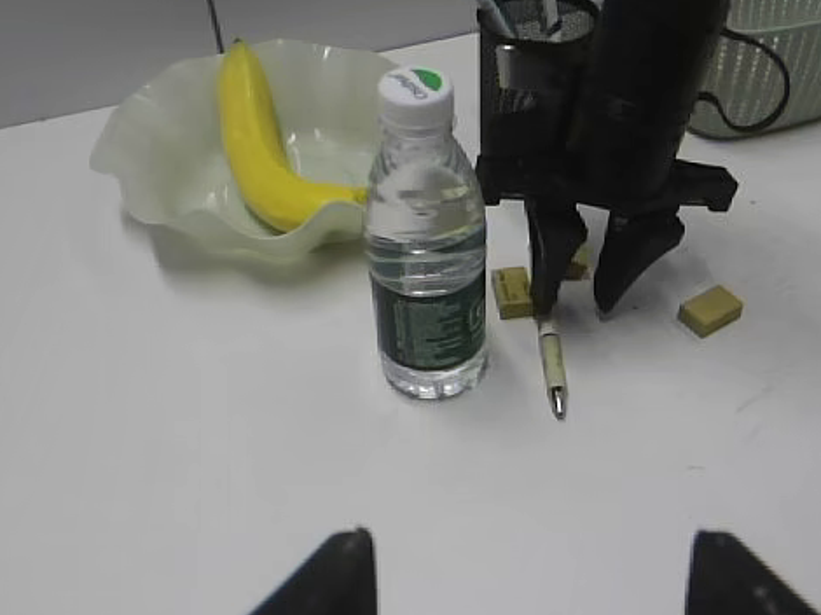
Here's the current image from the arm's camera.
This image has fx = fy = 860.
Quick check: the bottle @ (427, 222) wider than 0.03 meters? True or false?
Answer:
true
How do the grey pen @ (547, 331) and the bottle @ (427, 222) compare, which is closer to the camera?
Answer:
bottle
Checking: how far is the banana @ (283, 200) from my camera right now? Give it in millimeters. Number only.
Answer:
522
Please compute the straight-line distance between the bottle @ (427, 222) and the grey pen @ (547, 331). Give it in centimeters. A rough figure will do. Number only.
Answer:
14
